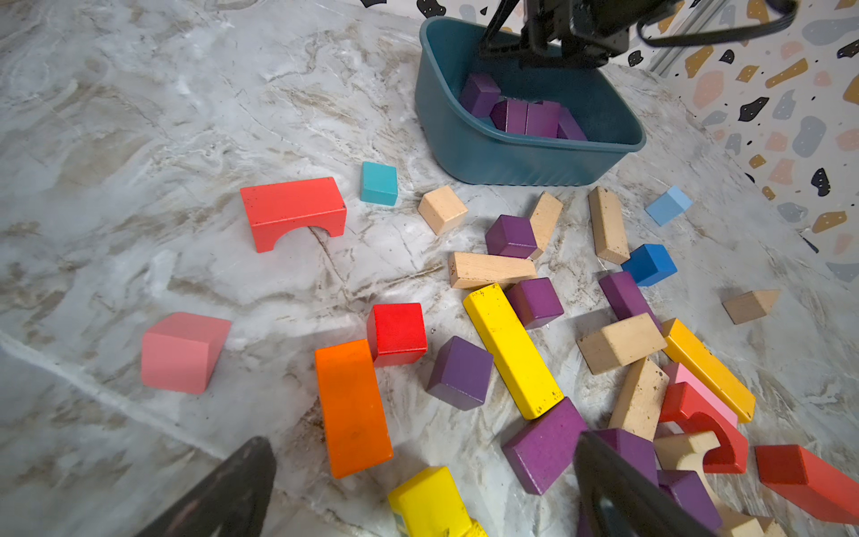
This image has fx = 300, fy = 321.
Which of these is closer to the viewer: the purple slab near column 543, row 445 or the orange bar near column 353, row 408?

the orange bar

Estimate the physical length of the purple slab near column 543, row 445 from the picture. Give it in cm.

approximately 5.8 centimetres

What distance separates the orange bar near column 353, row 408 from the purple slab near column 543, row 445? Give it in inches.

approximately 4.8 inches

